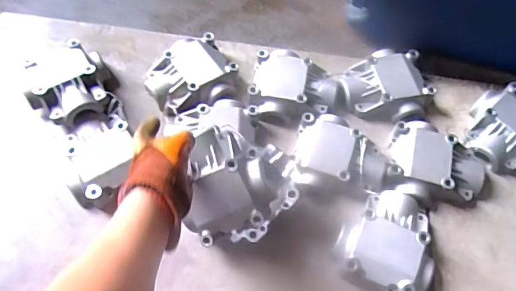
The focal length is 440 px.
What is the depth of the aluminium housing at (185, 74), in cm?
76.5
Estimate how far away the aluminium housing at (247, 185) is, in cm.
61.0
